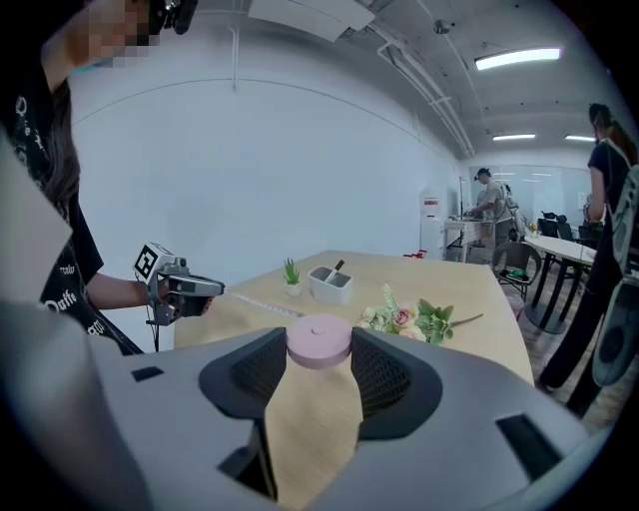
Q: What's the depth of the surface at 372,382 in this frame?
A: roughly 76 millimetres
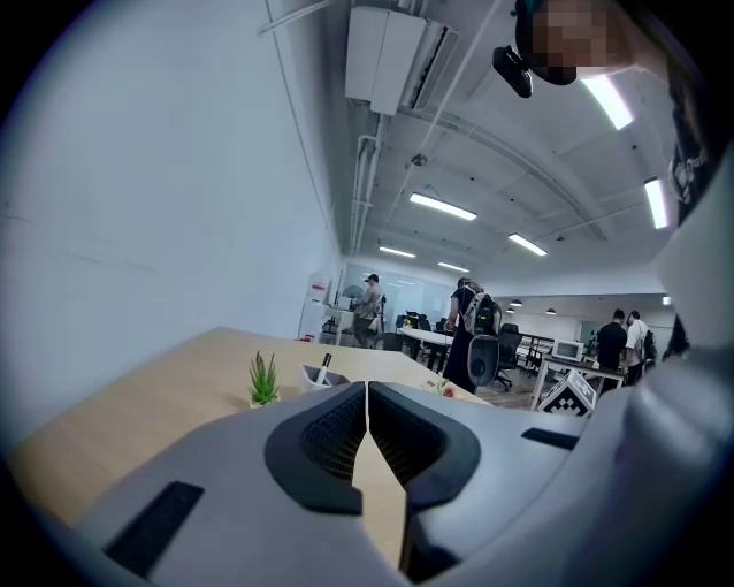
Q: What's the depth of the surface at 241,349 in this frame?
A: roughly 531 millimetres
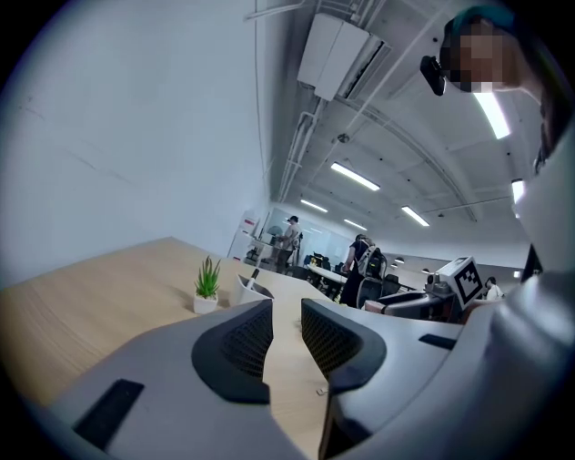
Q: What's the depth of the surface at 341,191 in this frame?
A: roughly 5151 millimetres
